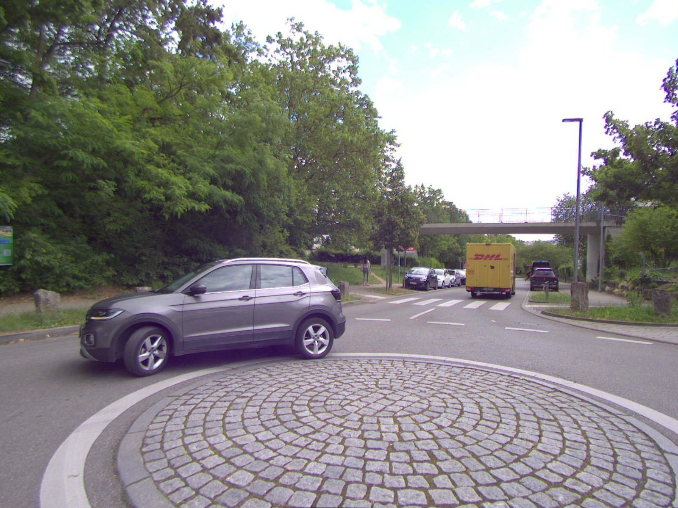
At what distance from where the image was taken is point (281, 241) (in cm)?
2242

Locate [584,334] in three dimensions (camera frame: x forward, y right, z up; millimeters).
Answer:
(9352, 5401, -1716)

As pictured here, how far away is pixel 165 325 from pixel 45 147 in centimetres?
950

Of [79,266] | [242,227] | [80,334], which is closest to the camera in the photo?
[80,334]

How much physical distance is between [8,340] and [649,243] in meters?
30.9

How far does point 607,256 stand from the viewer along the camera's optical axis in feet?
108

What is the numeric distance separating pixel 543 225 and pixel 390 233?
68.0 feet

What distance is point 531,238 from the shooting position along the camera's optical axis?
70.3m

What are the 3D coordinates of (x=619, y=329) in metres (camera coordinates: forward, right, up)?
(9.89, 6.52, -1.70)

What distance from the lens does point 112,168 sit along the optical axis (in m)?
13.9

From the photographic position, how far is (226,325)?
242 inches

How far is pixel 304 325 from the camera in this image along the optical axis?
6783 mm

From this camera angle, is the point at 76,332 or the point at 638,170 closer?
the point at 76,332

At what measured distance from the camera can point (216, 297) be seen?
20.1 ft

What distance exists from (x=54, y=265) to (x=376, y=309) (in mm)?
9872

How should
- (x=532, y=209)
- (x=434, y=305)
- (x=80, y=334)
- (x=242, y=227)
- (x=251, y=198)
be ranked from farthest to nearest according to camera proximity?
(x=532, y=209) → (x=242, y=227) → (x=251, y=198) → (x=434, y=305) → (x=80, y=334)

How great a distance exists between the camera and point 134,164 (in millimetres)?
13101

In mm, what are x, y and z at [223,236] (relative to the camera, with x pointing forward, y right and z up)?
(18573, -5199, 730)

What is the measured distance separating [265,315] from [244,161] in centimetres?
1008

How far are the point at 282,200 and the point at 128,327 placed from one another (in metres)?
15.1

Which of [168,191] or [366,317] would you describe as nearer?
[366,317]

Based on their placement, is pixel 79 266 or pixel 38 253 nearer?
pixel 38 253

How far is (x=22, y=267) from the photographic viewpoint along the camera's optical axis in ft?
36.7
